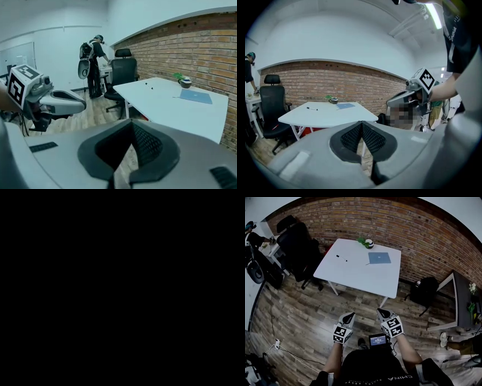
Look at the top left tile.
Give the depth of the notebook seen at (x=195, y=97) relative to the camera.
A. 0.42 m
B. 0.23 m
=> A
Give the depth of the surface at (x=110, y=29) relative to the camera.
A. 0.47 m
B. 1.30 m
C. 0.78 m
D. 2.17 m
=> D
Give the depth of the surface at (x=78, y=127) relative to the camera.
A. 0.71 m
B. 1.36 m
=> B
